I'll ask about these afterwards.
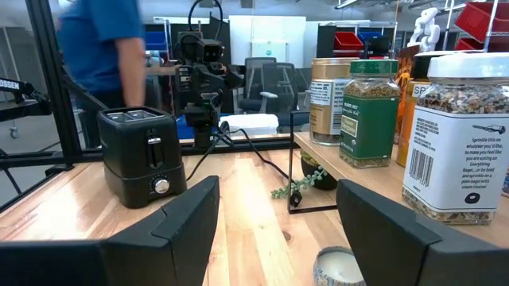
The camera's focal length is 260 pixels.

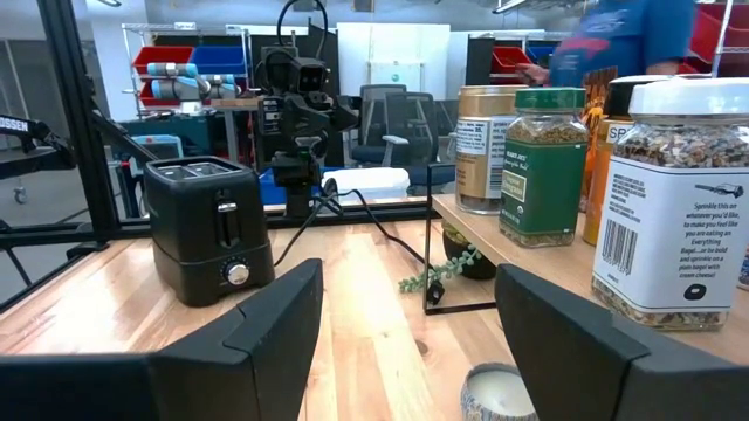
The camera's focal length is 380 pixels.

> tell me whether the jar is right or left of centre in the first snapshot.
right
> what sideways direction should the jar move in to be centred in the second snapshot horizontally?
left
